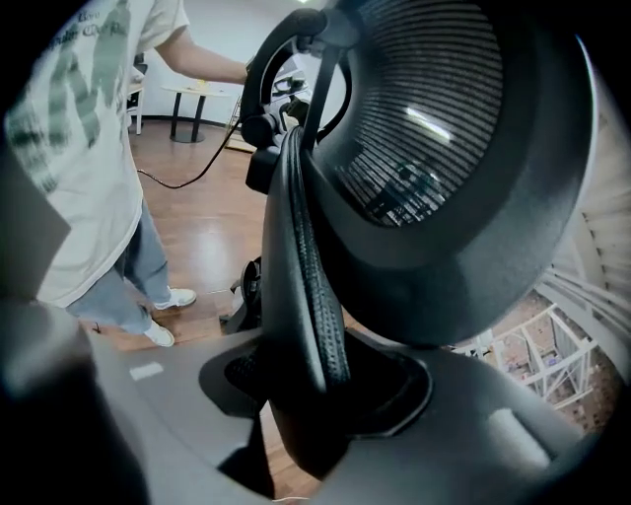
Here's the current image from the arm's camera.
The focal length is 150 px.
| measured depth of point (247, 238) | 131 cm |
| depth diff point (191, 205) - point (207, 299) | 25 cm |
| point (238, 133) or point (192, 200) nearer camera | point (192, 200) |
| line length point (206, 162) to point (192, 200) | 78 cm |
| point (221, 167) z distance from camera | 158 cm |
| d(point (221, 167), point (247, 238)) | 120 cm |
